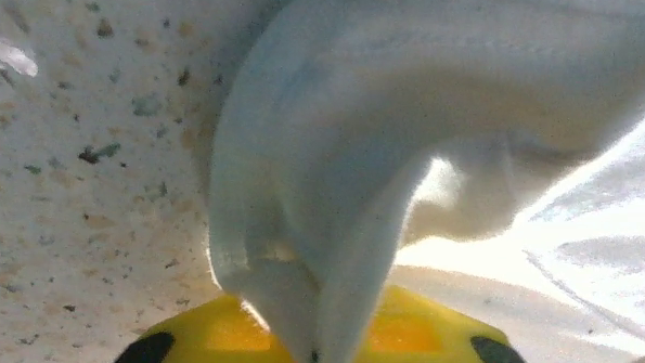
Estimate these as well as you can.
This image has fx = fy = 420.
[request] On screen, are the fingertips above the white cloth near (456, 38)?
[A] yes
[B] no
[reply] [B]
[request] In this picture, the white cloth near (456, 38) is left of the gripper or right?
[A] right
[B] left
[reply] [A]
